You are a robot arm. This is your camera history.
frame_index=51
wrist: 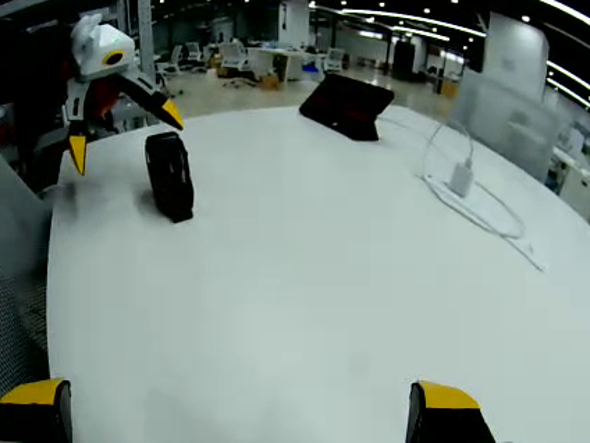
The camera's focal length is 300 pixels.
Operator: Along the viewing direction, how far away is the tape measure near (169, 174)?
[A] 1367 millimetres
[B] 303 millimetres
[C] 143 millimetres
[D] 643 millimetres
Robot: [B] 303 millimetres
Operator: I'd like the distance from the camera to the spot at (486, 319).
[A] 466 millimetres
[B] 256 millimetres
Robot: [B] 256 millimetres
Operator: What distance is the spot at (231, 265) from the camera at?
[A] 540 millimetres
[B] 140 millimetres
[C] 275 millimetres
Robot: [C] 275 millimetres
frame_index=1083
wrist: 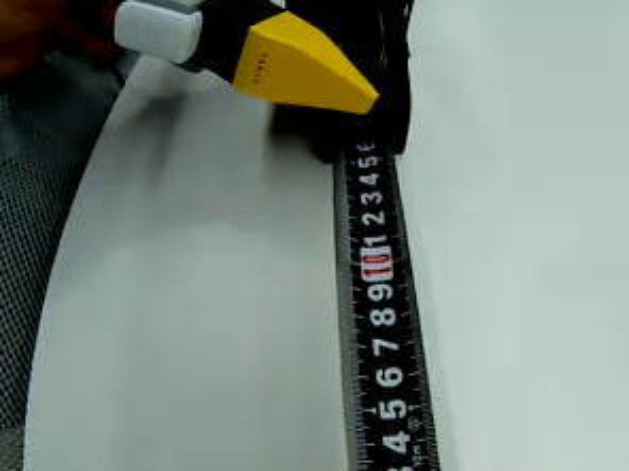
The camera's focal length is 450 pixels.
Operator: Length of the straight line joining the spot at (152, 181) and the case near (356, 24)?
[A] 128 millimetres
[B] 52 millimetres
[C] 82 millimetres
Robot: [A] 128 millimetres
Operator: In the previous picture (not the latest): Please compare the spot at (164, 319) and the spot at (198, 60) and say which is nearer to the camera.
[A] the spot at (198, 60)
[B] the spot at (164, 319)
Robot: [B] the spot at (164, 319)
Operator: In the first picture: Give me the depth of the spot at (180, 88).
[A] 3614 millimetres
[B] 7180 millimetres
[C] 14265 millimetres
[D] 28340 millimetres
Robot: [A] 3614 millimetres
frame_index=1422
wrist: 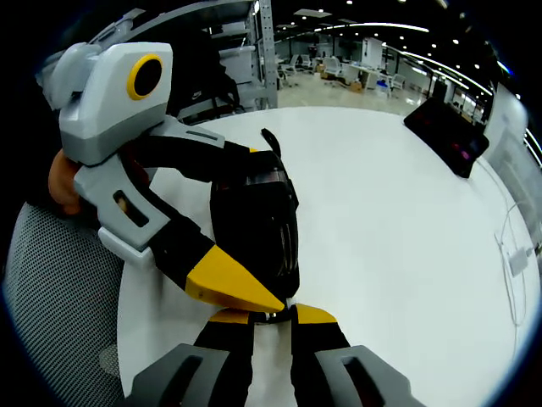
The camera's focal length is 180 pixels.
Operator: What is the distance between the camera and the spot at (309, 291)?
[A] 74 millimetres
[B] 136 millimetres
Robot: [B] 136 millimetres
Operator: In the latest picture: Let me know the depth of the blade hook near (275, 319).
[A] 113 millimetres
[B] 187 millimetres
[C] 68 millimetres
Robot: [A] 113 millimetres
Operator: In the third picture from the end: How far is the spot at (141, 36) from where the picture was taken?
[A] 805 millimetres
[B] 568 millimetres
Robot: [A] 805 millimetres
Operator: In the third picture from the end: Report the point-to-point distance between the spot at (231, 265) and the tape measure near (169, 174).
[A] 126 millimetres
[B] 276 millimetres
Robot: [A] 126 millimetres
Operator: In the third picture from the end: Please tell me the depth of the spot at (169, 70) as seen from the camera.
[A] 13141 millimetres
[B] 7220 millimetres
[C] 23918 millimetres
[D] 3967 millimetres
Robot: [D] 3967 millimetres
